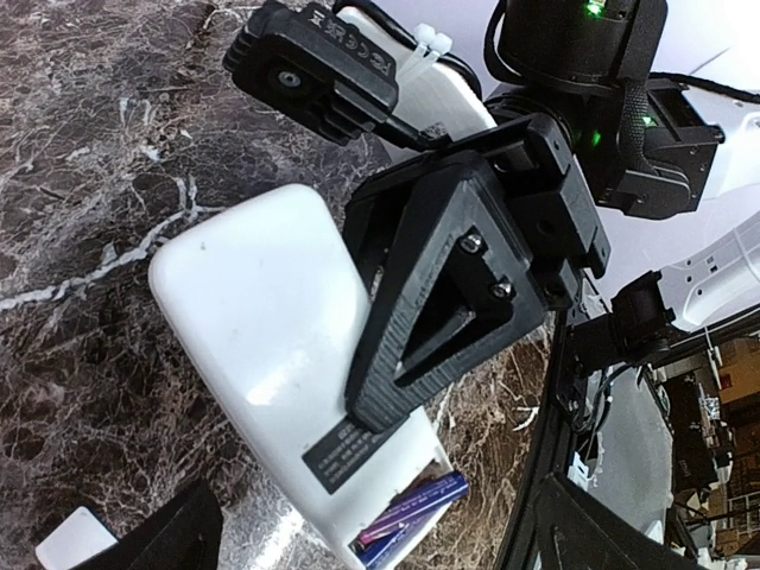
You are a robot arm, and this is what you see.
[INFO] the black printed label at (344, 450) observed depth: 112 mm
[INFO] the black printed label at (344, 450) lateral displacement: 10 mm to the left
